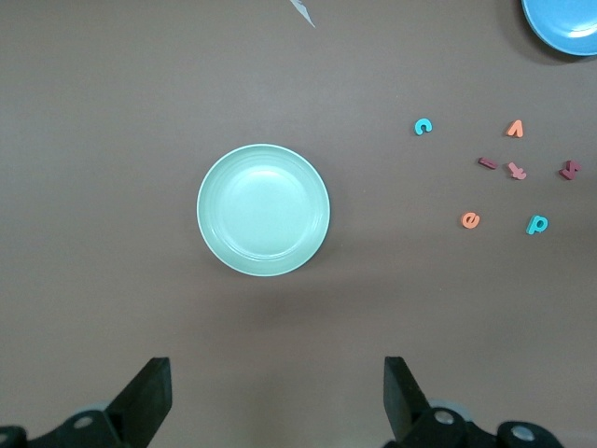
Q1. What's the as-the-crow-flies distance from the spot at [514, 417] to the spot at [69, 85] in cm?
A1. 89.9 cm.

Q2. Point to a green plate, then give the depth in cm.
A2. [262, 211], 55.5 cm

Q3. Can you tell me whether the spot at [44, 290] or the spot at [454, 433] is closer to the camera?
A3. The spot at [454, 433].

